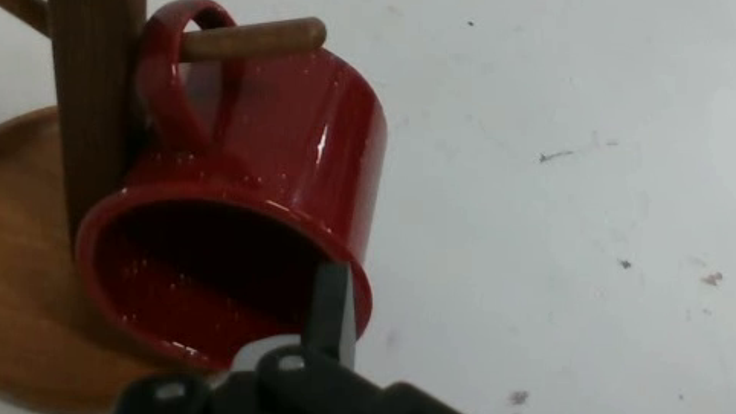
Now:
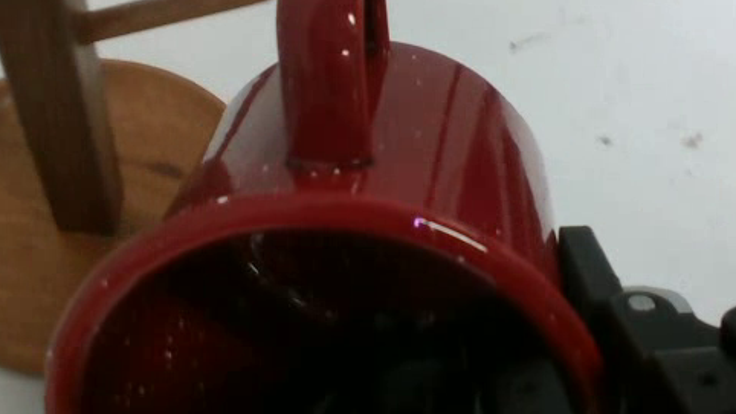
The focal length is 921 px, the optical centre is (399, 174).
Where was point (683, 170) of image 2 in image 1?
[699, 305]
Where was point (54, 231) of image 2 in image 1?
[68, 260]
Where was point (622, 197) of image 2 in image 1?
[634, 322]
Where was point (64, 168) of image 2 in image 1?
[92, 190]
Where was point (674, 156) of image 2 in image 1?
[691, 290]
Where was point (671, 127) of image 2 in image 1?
[691, 261]
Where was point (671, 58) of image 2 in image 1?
[698, 195]
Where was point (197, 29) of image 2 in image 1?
hidden
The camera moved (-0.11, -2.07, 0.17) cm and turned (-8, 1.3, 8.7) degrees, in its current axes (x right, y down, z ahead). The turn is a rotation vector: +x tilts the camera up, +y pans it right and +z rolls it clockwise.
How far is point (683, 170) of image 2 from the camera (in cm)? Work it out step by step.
Same point in image 1: (699, 305)
Lens distortion: small
Without the rotation = (699, 305) rotated by (8, -1.3, -8.7) degrees = (681, 131)
Parallax in y = 131 - 170 = -39 px
Pixels from centre = 131 - 174 = -43 px
Depth = (focal length × move down - pixels from centre × move ahead) / parallax = (921 × (-2.07) - (-43) × 0.17) / (-39) = (-1906.47 - (-7.31)) / (-39) = -1899.16 / (-39) = 48.7 cm
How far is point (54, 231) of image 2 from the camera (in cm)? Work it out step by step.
Same point in image 1: (68, 260)
Lens distortion: small
Without the rotation = (68, 260) rotated by (8, -1.3, -8.7) degrees = (54, 183)
Parallax in y = 183 - 231 = -48 px
Pixels from centre = 183 - 174 = 9 px
Depth = (focal length × move down - pixels from centre × move ahead) / parallax = (921 × (-2.07) - 9 × 0.17) / (-48) = (-1906.47 - 1.53) / (-48) = -1908 / (-48) = 39.8 cm
